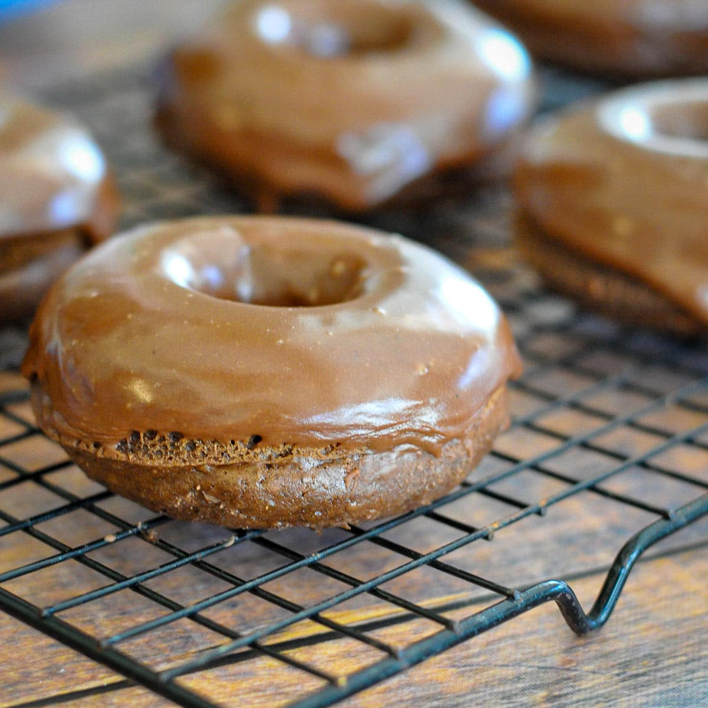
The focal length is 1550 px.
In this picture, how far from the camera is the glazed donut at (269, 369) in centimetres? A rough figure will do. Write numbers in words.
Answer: twenty-five centimetres
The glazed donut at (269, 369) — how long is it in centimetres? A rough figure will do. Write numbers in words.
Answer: eight centimetres
